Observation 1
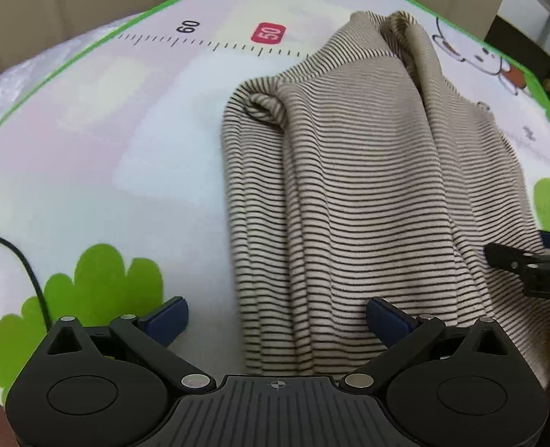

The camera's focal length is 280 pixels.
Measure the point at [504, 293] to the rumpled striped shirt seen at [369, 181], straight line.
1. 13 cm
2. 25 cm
1
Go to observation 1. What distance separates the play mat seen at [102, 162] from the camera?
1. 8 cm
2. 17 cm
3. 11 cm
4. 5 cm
2
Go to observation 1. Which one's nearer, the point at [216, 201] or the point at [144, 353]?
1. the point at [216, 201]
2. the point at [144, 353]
2
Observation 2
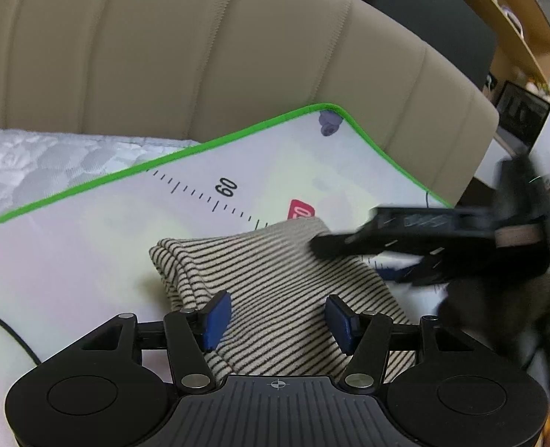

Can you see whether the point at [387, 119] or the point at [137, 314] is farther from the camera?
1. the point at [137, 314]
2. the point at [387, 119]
2
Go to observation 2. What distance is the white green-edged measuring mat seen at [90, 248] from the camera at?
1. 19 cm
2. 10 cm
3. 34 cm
1
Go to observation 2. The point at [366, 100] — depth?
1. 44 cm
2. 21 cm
1
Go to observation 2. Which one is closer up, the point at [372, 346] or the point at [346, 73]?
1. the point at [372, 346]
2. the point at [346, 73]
1
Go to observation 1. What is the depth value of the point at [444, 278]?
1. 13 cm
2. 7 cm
1
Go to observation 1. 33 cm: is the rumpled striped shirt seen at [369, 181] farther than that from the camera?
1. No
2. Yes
1
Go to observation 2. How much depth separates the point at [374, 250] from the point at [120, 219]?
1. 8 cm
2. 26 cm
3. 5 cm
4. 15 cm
3
